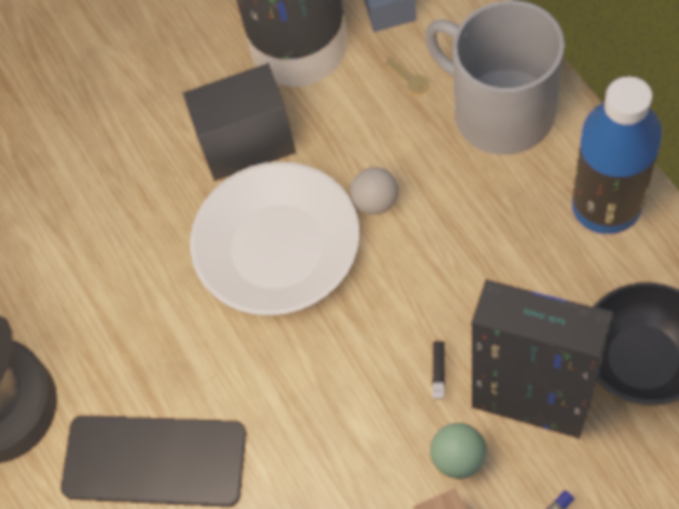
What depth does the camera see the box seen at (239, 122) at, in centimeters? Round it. 102
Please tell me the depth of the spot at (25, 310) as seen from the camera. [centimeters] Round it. 105
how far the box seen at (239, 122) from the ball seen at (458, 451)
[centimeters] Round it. 32
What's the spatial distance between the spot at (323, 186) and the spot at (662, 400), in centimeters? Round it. 33
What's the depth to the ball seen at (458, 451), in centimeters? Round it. 91
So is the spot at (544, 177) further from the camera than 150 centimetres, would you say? No.
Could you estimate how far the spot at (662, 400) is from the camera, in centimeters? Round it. 92
